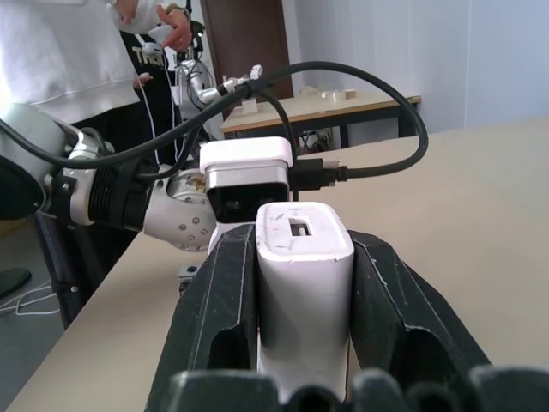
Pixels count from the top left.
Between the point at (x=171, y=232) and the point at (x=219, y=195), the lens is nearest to the point at (x=219, y=195).
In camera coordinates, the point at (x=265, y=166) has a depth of 6 inches.
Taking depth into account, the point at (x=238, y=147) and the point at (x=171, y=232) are 5 inches apart.
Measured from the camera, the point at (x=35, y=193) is 9 inches away.
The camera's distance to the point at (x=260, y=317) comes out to 3 inches.
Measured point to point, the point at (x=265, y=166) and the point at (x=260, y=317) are 4 inches apart.
